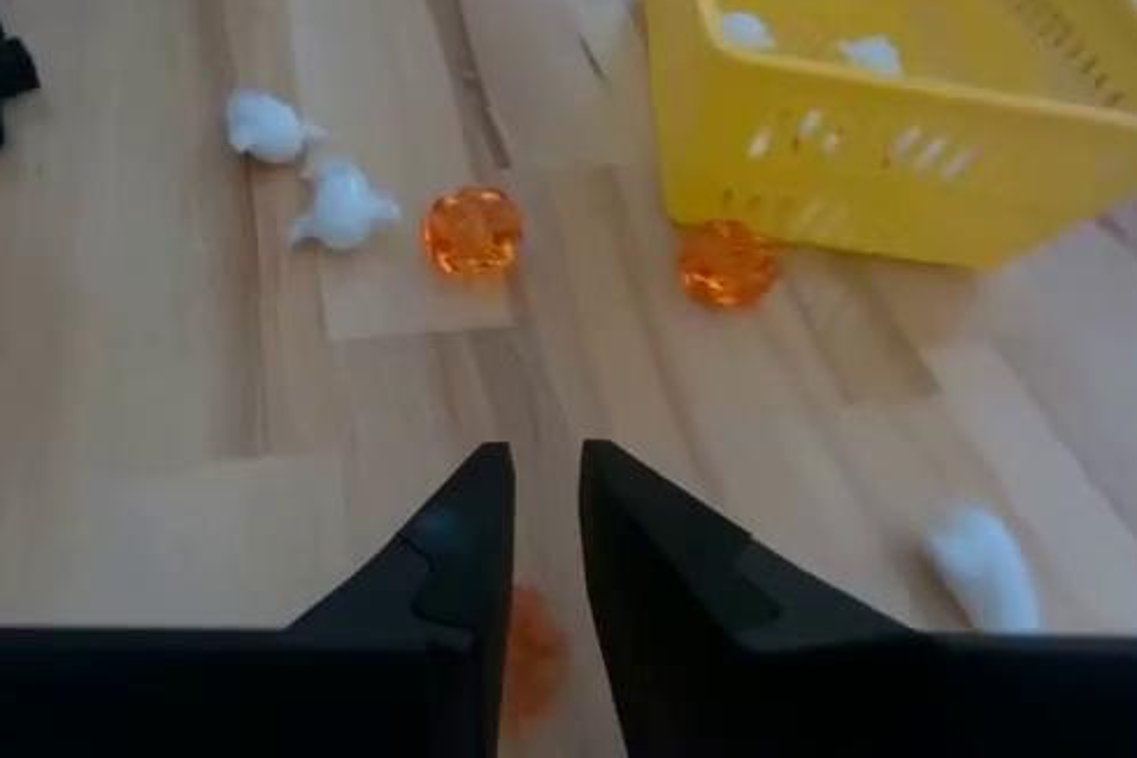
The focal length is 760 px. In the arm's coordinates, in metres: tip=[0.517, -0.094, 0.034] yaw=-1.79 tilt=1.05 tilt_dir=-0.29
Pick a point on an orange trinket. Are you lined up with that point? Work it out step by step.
Orange trinket: pixel (531, 642)
Going straight down, the gripper lands at: (502, 572)
Offset right in the picture ≈ 0.005 m
Offset up in the picture ≈ -0.012 m
Picture right, in the arm's axes = (cos(yaw), sin(yaw)) = (cos(-1.79), sin(-1.79)) = (-0.217, -0.976)
Picture up, in the arm's axes = (-sin(yaw), cos(yaw)) = (0.976, -0.217)
Move = offset right × picture right + offset up × picture up = 0.005 × (-0.217, -0.976) + (-0.012) × (0.976, -0.217) = (-0.013, -0.002) m
Goal = tip + move = (0.517, -0.094) + (-0.013, -0.002) = (0.504, -0.096) m
Length of the move = √((-0.013)² + (-0.002)²) = 0.013 m
Lined up (within 0.02 m)? 0.013 < 0.02, so yes
